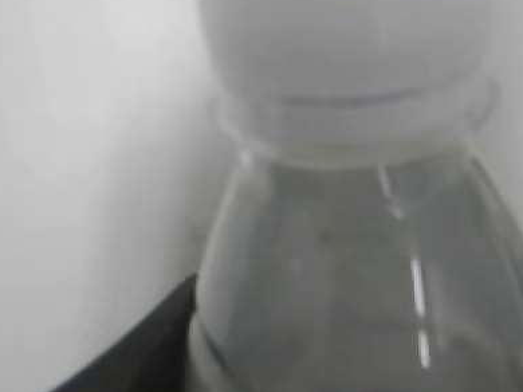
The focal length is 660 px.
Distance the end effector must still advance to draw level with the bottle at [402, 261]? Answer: 4.2 centimeters
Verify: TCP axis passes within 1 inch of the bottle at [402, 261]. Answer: yes
